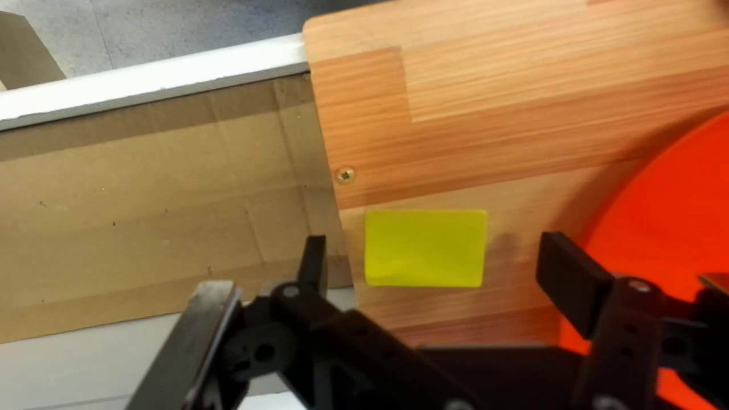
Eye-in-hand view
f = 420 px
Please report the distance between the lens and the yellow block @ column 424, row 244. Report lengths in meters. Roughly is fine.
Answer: 0.18 meters
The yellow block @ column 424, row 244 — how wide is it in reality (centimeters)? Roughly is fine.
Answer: 3 centimeters
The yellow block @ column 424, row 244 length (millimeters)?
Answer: 51 millimeters
